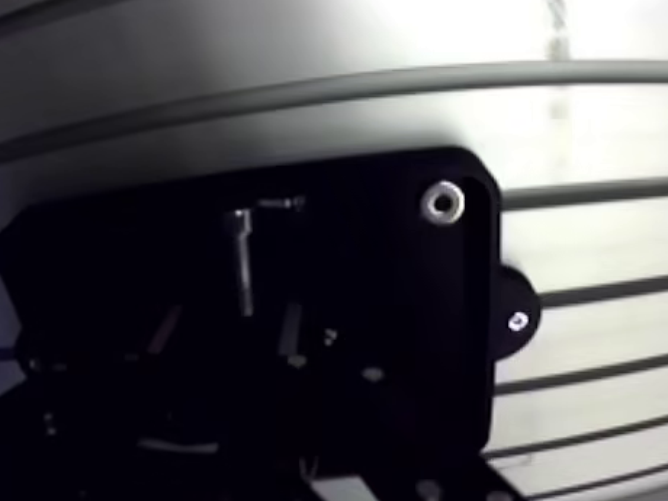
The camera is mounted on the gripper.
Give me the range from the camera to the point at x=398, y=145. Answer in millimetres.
200
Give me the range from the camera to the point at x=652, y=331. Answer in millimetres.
242
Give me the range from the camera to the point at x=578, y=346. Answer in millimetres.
245
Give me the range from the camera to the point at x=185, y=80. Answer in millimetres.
186
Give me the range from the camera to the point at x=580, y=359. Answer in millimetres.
249
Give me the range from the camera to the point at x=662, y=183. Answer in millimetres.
208
